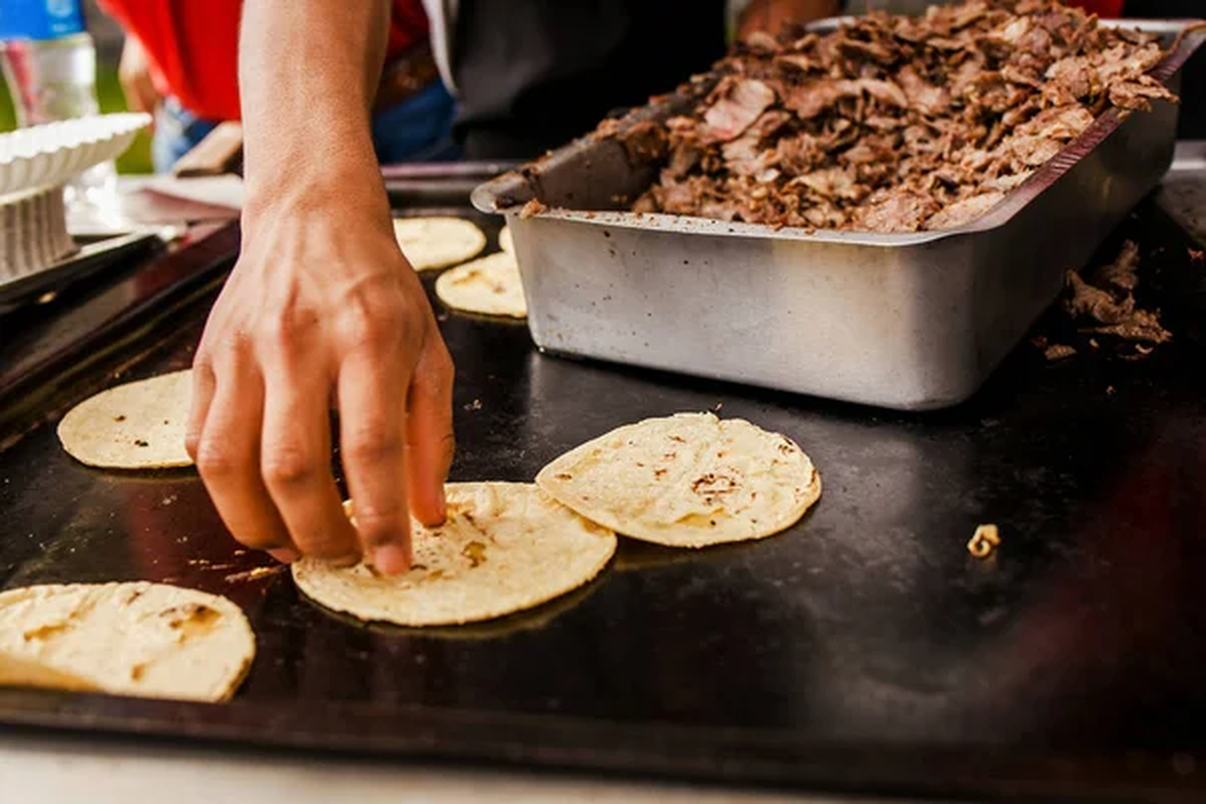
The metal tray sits 89.8 cm from the camera.
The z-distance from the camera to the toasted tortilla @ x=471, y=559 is 84.5 cm.
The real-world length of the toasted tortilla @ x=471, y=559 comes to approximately 14.9 cm.
